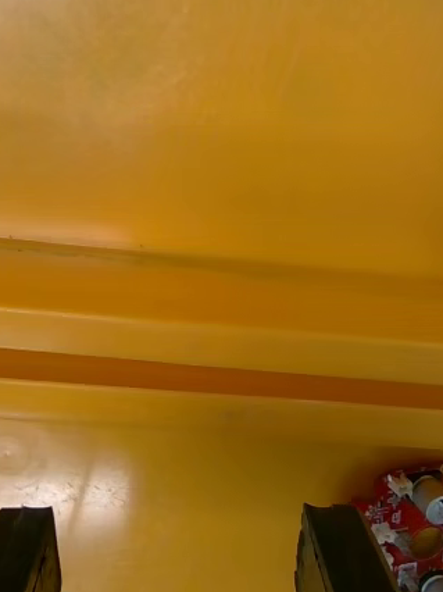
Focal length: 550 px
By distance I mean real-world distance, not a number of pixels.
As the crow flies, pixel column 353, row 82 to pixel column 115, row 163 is 101 mm.
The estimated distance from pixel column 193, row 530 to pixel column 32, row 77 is 224 mm.
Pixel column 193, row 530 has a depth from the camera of 279 mm.
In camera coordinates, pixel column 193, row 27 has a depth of 205 mm.
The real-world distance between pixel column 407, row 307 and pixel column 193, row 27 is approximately 135 mm.
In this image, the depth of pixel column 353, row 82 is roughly 217 mm.
